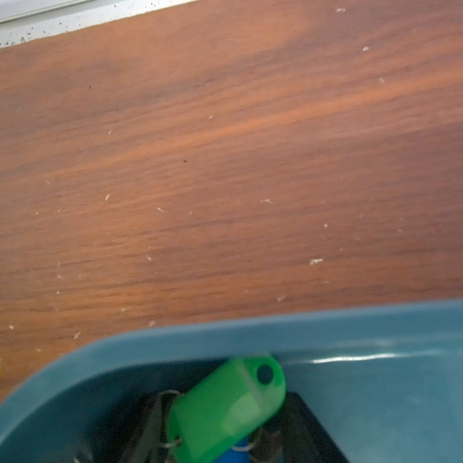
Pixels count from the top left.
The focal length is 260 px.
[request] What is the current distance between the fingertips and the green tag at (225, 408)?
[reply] Estimated at 1.4 cm.
